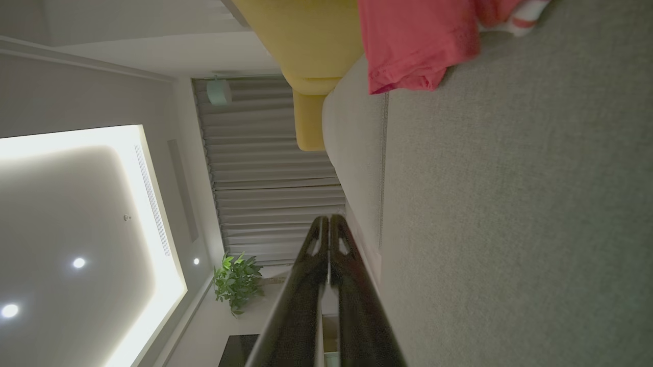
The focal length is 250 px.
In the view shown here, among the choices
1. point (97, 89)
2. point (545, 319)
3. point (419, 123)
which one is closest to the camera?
point (545, 319)

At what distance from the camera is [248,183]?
390.4 centimetres

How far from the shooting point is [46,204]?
1855 mm

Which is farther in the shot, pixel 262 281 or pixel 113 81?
pixel 262 281

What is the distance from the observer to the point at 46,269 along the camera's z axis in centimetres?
183.4

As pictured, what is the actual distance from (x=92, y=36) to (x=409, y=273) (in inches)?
91.75

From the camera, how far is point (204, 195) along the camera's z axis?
12.780ft

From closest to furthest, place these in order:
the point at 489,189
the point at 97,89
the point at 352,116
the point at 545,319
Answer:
the point at 545,319 → the point at 489,189 → the point at 352,116 → the point at 97,89

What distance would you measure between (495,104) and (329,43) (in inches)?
27.05

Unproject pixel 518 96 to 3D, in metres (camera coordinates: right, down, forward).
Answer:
(0.103, -0.058, 0.132)

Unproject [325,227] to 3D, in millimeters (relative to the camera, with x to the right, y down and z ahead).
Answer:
(-1, 9, 95)

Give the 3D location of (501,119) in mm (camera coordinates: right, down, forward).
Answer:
(102, -49, 144)

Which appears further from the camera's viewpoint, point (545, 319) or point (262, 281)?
point (262, 281)

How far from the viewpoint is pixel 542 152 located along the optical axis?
4.75 inches

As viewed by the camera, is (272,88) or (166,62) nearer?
(166,62)

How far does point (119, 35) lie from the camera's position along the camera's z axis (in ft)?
5.031

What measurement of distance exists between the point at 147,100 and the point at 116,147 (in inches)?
28.07

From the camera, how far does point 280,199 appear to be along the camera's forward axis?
4011mm

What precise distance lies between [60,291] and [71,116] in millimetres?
1428

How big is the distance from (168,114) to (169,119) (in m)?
0.066

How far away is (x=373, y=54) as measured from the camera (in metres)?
0.225

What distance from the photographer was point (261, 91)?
138.14 inches

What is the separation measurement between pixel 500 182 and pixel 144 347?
3.505 m
